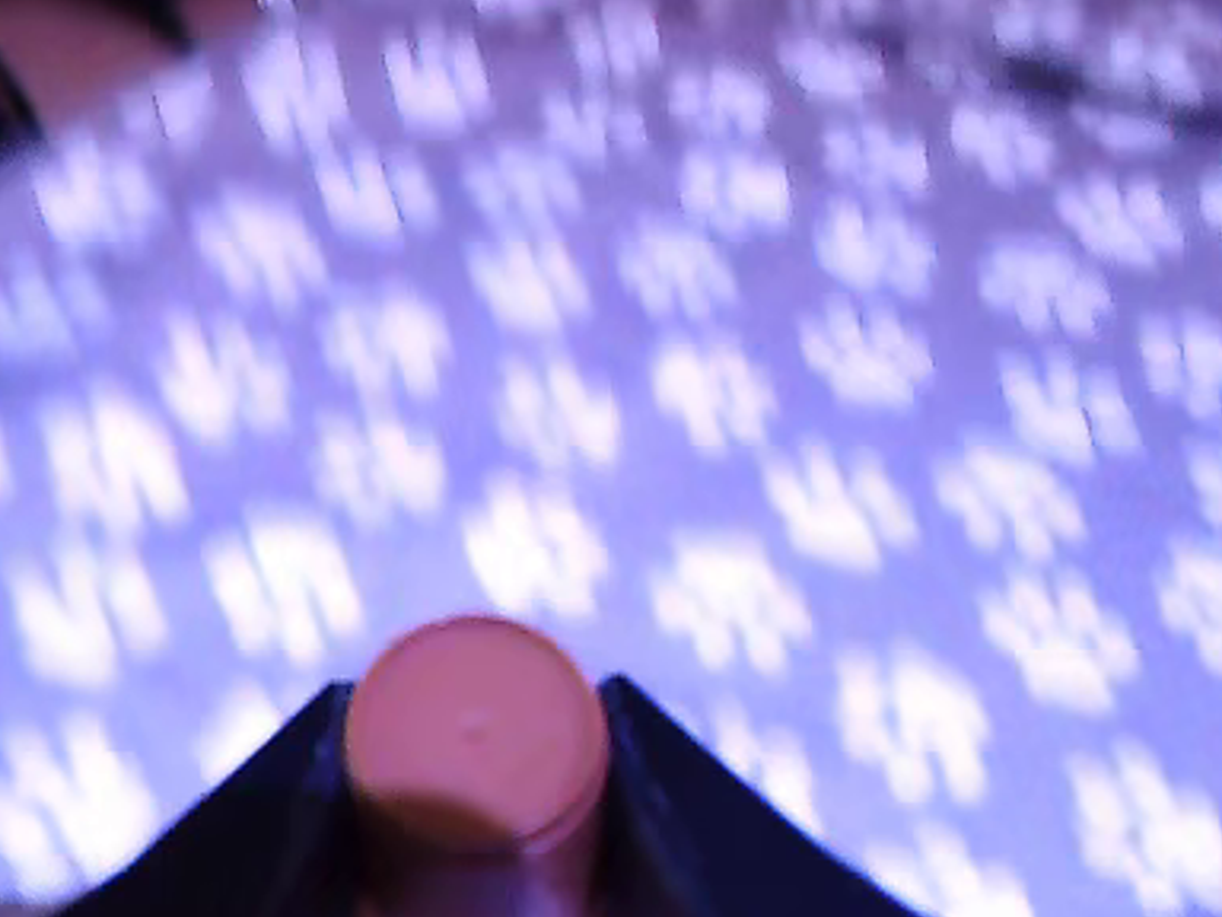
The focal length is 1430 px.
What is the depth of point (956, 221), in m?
0.41
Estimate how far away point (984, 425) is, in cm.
35.9
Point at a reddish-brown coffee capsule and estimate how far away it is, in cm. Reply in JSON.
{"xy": [478, 737], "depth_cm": 10.6}
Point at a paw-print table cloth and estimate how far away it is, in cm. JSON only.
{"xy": [825, 269], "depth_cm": 39.2}
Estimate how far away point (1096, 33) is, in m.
0.43
